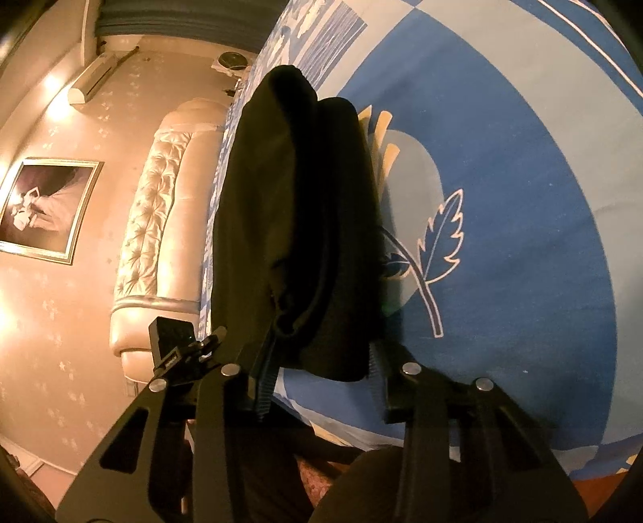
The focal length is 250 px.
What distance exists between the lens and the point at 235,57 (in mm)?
1924

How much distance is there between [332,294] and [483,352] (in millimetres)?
66

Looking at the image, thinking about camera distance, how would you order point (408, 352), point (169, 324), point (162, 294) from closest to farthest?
point (408, 352) < point (169, 324) < point (162, 294)

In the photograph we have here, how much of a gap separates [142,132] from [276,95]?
7.484 ft

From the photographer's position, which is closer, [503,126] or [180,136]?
[503,126]

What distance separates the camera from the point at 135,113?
58.71 inches

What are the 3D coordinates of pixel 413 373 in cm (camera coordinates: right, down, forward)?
(3.0, 3.7, 7.0)

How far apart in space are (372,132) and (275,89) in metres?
0.064

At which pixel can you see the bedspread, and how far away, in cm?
[502,200], 6.8 cm

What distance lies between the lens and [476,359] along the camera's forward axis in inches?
2.77

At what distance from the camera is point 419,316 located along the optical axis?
0.319 feet

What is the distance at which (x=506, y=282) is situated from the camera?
6.5cm

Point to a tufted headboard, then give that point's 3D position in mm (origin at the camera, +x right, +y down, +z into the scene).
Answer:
(160, 225), at (-927, -198, 1205)

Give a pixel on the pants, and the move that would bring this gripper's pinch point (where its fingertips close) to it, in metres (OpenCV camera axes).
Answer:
(297, 209), offset (-0.011, -0.058, -0.022)

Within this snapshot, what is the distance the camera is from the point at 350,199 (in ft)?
0.365

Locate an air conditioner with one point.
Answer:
(96, 81)

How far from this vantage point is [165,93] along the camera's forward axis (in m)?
1.665

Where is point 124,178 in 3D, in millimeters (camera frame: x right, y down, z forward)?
(-1497, -620, 1369)

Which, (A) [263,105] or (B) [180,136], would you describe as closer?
(A) [263,105]

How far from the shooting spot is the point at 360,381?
0.124 m

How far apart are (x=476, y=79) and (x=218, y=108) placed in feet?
6.677
